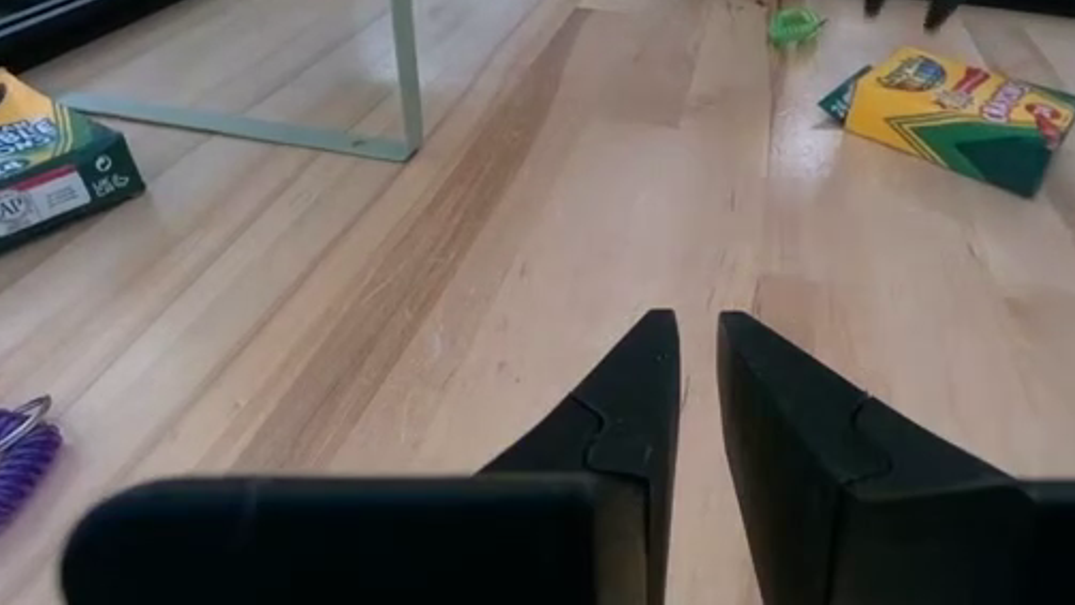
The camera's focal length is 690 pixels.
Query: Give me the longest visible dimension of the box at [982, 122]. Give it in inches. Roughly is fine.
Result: 4 inches
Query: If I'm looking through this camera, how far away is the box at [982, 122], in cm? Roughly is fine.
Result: 32 centimeters
